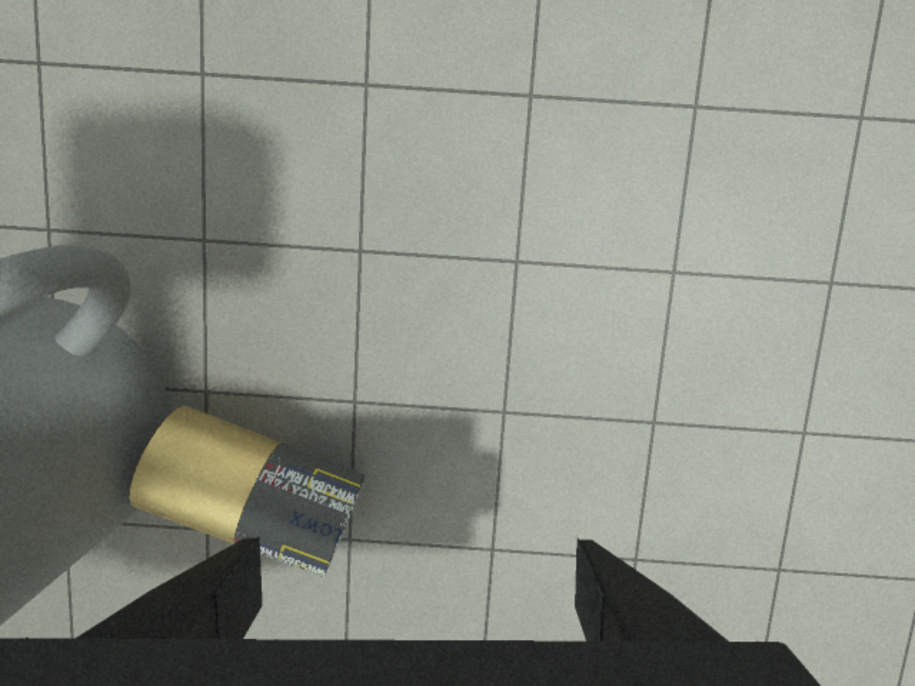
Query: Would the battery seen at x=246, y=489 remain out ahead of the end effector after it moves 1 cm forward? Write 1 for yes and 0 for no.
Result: 1
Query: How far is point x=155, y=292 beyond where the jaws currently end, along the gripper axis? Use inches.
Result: 2.2 in
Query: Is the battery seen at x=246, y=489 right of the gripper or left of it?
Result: left
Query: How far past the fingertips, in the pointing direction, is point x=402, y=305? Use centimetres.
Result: 5.6 cm
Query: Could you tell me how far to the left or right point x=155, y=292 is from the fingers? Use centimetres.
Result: 8.8 cm to the left
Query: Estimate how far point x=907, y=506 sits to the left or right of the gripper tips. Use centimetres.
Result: 16.1 cm to the right
